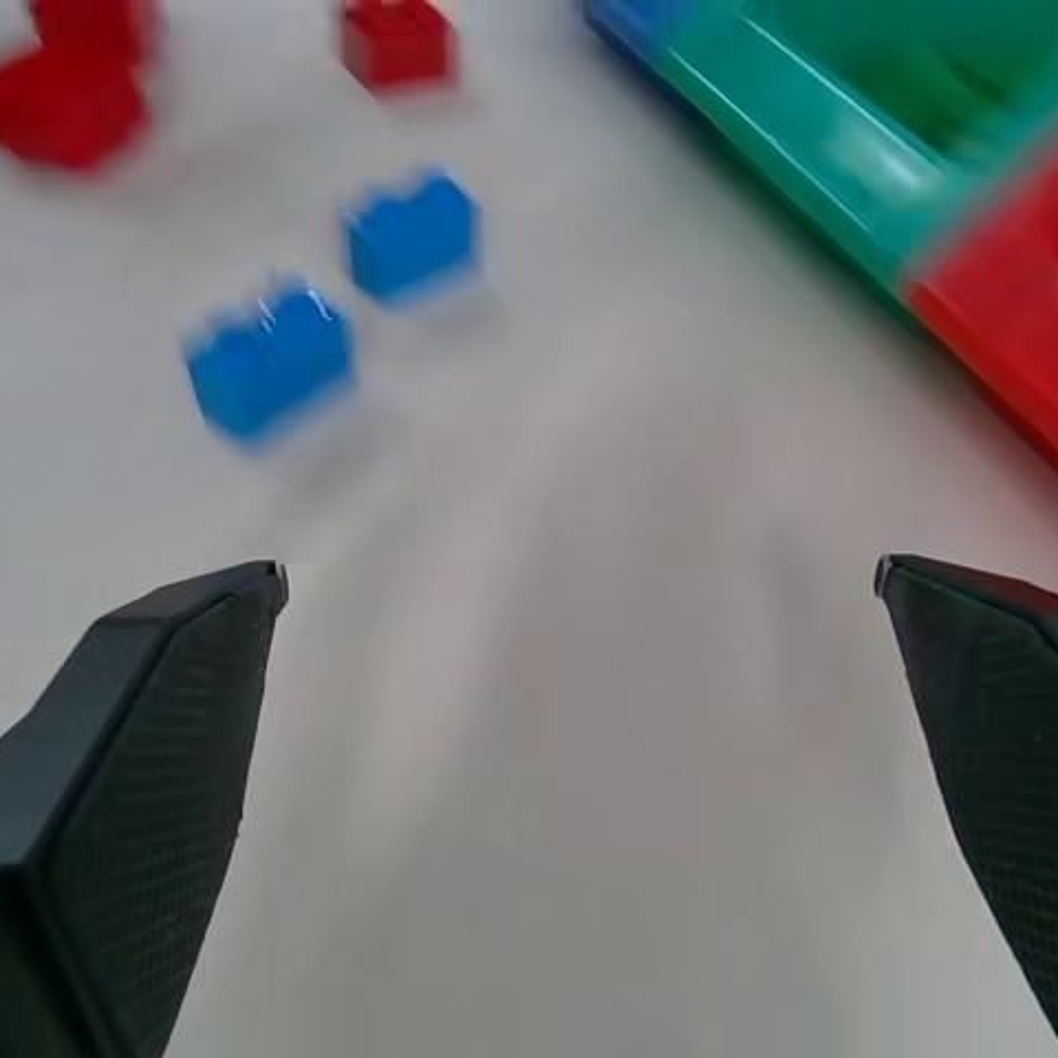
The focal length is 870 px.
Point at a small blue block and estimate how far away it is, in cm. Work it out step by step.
Pixel: (408, 241)
Opposite edges: (350, 261), (477, 210)
Size in pixels = √((477 − 350)² + (261 − 210)²) = 137 px
Physical size ≈ 3.4 cm
Depth = focal length × physical size / size in pixels = 870 × 3.4 / 137 = 21.6 cm
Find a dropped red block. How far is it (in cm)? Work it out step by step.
Pixel: (60, 109)
Opposite edges: (35, 48), (90, 171)
Size in pixels = √((90 − 35)² + (171 − 48)²) = 135 px
Physical size ≈ 3.6 cm
Depth = focal length × physical size / size in pixels = 870 × 3.6 / 135 = 23.2 cm
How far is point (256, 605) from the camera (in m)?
0.092
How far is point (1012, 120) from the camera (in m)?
0.190
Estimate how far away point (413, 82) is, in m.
0.298
